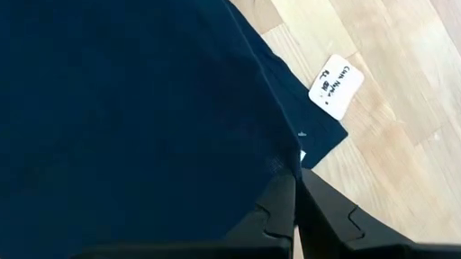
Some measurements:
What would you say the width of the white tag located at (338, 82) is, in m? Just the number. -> 0.033
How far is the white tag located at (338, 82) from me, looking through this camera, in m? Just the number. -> 0.243
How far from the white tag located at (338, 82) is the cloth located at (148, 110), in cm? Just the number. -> 15.0
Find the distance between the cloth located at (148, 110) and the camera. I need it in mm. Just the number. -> 204
